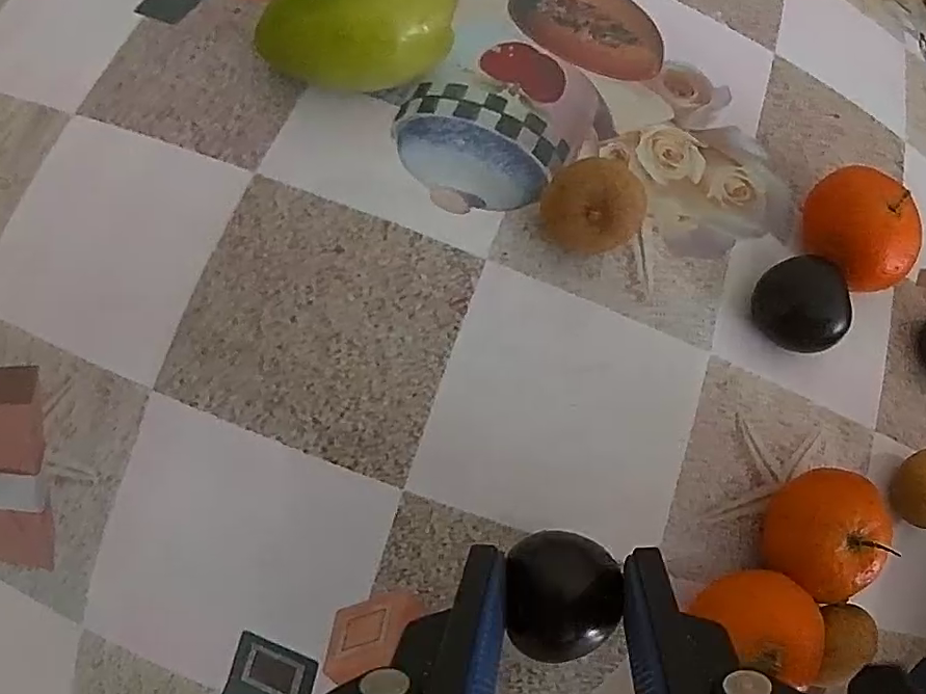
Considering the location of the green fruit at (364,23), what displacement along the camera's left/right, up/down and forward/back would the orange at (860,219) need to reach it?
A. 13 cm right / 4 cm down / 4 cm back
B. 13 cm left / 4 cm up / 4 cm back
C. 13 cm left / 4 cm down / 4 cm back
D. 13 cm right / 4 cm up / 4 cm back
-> B
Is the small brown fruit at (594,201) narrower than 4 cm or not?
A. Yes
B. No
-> A
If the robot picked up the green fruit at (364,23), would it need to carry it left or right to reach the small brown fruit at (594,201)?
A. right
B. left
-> A
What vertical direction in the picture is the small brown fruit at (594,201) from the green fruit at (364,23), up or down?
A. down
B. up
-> A
